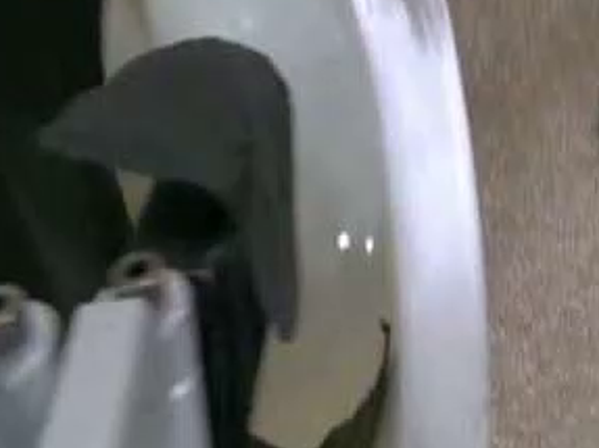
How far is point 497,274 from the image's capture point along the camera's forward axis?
1.106 feet

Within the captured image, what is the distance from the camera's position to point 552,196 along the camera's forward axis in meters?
0.327

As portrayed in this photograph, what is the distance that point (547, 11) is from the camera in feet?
1.054

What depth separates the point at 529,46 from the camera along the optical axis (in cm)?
32.5
